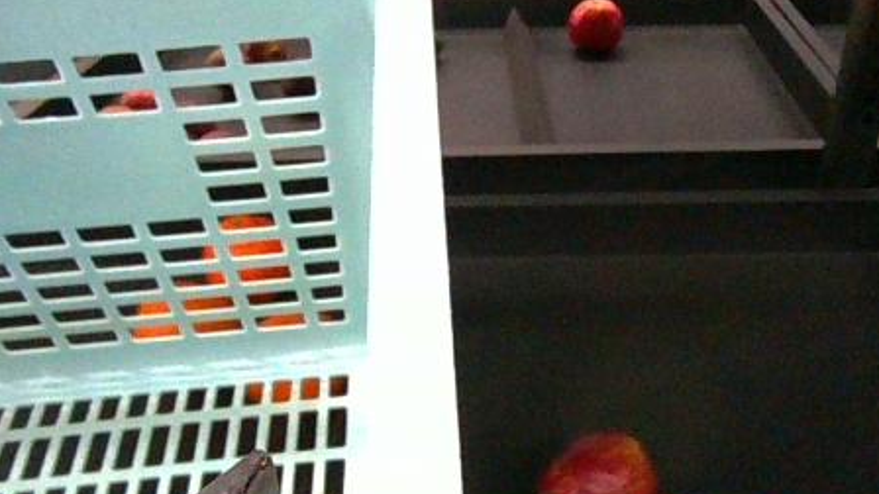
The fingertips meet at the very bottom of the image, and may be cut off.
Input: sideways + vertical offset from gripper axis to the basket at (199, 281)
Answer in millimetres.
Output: Left 164 mm, then down 100 mm
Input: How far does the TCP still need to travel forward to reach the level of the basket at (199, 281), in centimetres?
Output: 24.5 cm
